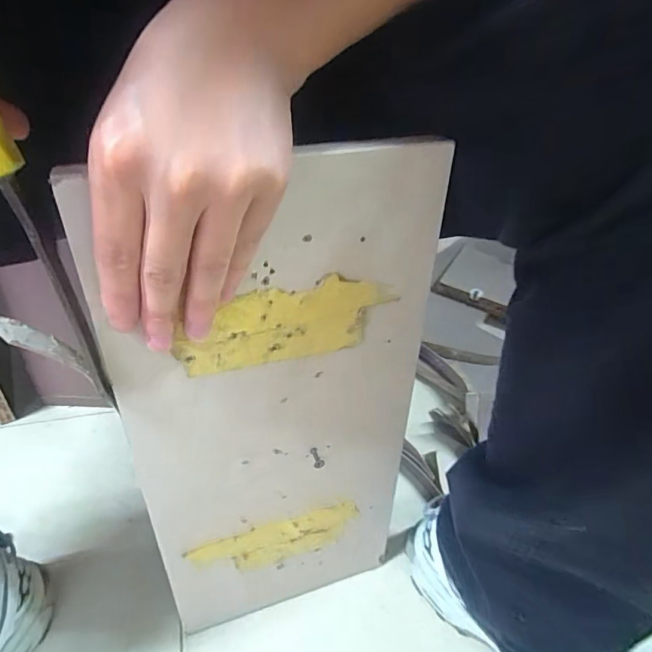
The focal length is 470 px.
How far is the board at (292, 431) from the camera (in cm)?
33.0
